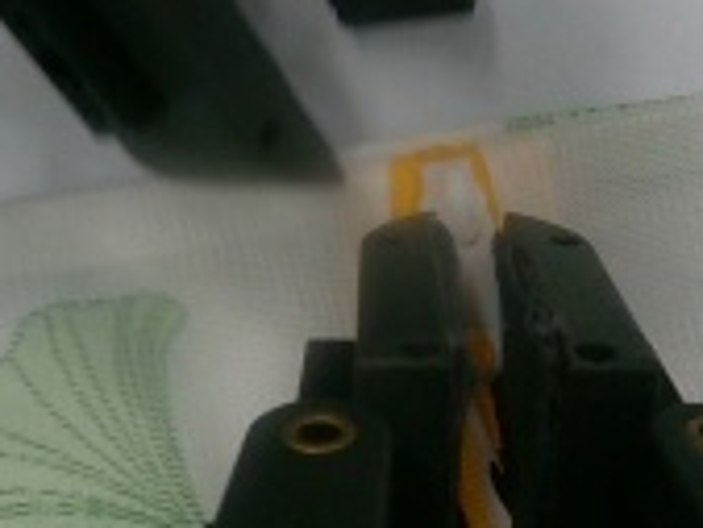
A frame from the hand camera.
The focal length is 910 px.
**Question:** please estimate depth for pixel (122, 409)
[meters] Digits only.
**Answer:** 0.110

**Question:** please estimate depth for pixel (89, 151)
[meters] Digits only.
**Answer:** 0.134

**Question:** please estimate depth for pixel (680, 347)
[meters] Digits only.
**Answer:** 0.108

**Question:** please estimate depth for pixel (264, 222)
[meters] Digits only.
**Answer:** 0.119

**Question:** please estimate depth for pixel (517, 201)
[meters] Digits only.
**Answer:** 0.120

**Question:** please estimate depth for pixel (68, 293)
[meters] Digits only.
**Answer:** 0.130

